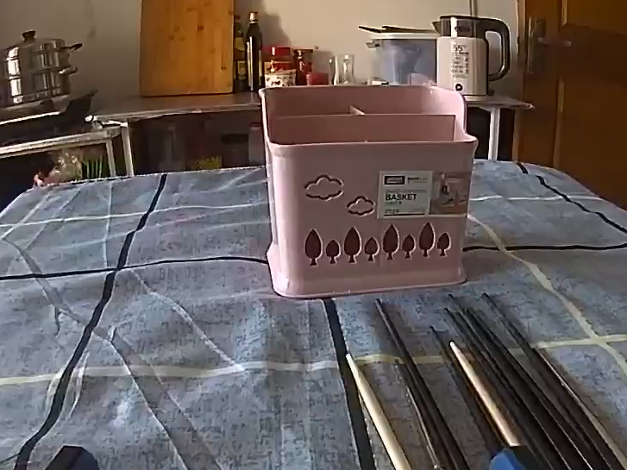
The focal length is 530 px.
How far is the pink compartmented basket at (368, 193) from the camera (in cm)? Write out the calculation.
True size: about 14.4 cm
Opposite edges: (268, 193), (470, 185)
Apparent size = sqrt((470 - 268)^2 + (193 - 185)^2) = 202 px
Distance from the camera = focal length * true size / apparent size = 530 * 14.4 / 202 = 37.8 cm
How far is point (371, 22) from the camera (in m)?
1.602
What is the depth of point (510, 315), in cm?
34.4
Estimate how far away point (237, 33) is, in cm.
156.2
